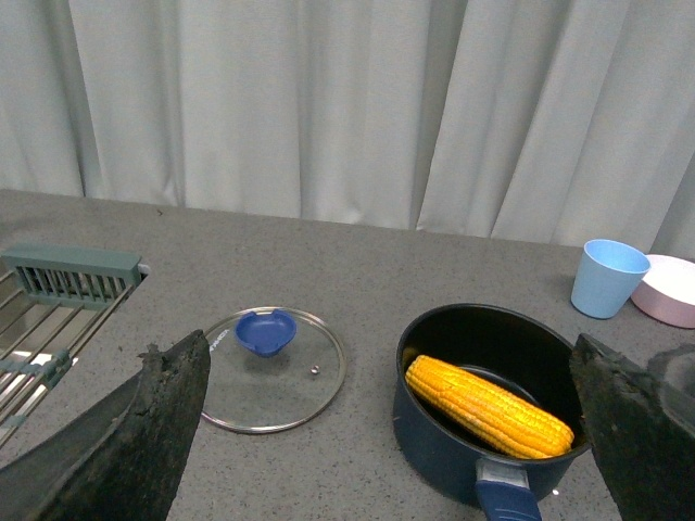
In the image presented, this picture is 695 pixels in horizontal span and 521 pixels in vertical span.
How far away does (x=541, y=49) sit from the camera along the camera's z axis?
57.7cm

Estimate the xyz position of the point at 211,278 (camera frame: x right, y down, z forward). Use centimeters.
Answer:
(-18.5, 1.5, 59.1)

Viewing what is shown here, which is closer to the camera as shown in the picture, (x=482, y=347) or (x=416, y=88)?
(x=482, y=347)

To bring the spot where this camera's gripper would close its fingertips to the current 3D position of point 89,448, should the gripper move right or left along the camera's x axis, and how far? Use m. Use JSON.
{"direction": "left", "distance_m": 0.048}

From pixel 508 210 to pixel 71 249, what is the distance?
2.188ft

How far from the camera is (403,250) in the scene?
68.0 centimetres

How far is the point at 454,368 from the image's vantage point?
391mm

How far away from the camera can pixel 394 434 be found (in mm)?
401

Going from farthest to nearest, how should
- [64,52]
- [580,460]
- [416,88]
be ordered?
[64,52] > [416,88] > [580,460]

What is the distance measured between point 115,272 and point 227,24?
376 millimetres

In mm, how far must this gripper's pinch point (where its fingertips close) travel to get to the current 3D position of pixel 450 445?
250

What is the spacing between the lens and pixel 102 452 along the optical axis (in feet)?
0.21

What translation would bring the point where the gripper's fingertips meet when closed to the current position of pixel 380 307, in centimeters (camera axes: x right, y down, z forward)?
(3.3, 3.3, 45.7)

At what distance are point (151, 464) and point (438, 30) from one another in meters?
0.63

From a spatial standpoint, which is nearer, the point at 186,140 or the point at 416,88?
the point at 416,88

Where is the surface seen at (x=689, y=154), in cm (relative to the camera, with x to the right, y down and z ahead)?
(49.9, -16.5, 62.7)

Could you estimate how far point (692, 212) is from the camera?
69.5cm

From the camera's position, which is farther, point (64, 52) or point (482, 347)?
point (64, 52)

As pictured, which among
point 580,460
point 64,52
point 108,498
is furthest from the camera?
point 64,52

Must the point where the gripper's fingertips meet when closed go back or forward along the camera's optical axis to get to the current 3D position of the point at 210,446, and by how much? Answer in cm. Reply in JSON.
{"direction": "forward", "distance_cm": 27.7}

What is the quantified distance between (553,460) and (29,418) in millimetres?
448

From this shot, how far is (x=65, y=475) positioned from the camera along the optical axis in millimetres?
59

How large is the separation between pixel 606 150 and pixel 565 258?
172 millimetres

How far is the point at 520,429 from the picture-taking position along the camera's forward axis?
0.33 m

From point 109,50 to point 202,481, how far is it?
23.37 inches

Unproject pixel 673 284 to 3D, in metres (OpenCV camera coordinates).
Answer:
(0.469, 0.025, 0.617)

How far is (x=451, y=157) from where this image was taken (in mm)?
646
